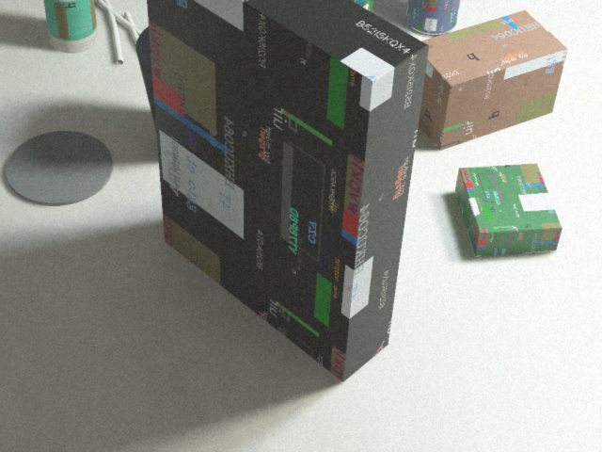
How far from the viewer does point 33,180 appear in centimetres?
103.5

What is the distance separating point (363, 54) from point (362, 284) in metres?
0.189

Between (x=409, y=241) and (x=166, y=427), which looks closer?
(x=166, y=427)

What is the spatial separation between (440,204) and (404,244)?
60 mm

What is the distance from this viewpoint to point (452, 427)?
2.865 feet

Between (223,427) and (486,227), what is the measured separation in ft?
0.921

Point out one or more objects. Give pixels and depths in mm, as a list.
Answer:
- coaster (59, 168): 1047 mm

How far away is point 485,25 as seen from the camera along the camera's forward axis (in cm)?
109.1

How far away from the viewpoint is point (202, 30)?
78.8cm

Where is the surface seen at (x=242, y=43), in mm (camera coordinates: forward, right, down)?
(763, -38, -118)

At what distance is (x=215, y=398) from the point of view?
0.884 m

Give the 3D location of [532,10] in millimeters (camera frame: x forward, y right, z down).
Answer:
(1243, 245, -227)

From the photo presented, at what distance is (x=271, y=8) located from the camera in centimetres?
73.5

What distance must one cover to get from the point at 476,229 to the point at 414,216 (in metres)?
0.065

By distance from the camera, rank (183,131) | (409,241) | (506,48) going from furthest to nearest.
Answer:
1. (506,48)
2. (409,241)
3. (183,131)

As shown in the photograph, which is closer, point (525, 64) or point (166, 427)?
point (166, 427)

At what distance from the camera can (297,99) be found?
75.0 centimetres

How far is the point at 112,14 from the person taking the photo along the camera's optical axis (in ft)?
3.952
